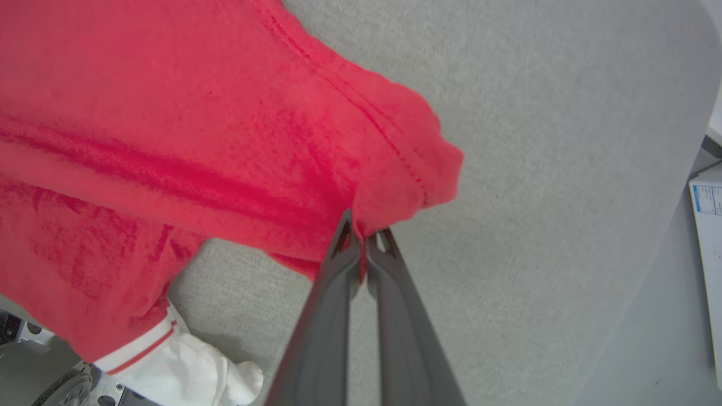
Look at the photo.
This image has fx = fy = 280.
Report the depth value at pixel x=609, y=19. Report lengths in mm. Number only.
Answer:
207
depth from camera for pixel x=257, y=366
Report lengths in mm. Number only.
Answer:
205
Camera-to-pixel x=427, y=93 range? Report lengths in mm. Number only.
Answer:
191
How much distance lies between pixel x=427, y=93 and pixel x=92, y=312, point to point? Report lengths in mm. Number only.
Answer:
270
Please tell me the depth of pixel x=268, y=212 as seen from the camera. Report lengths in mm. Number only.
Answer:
180
